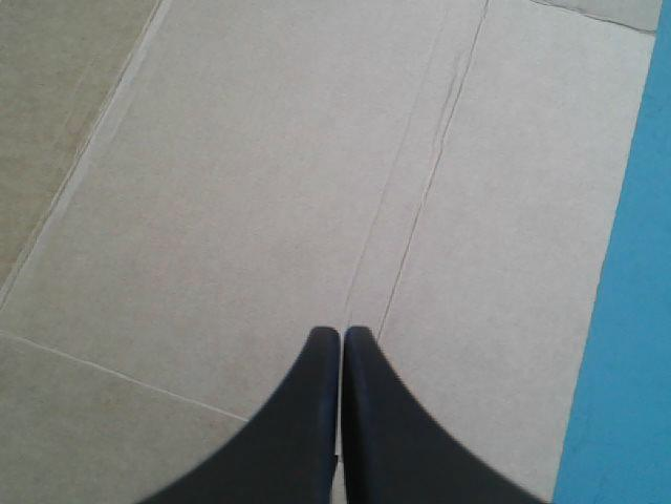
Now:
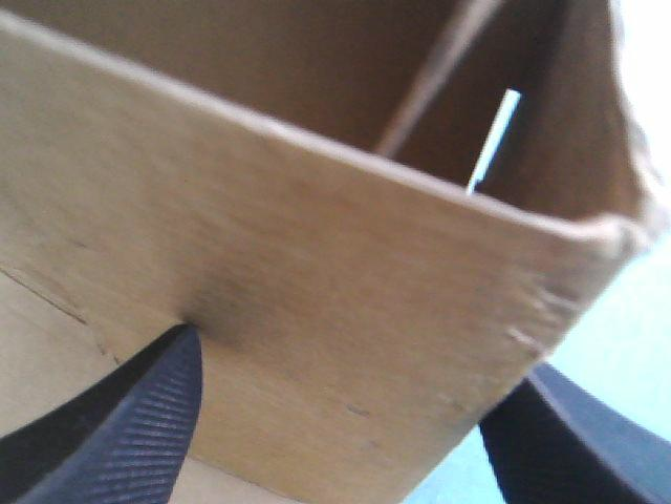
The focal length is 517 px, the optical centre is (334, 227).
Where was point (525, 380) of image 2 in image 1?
on the gripper
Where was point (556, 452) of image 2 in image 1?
on the gripper
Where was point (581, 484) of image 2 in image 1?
on the gripper
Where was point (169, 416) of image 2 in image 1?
on the gripper
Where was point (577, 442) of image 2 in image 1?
on the gripper
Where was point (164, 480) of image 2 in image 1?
on the gripper
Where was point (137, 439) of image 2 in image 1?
on the gripper
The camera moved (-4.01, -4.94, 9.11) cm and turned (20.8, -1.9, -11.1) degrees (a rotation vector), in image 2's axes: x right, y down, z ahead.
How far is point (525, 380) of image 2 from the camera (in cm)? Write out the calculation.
Match in image 1: it moves with the camera, so can't triangulate
Depth by eye ≈ 9.6 cm
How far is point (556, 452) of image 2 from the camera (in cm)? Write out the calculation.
Match in image 1: it moves with the camera, so can't triangulate
Depth by eye ≈ 8.4 cm
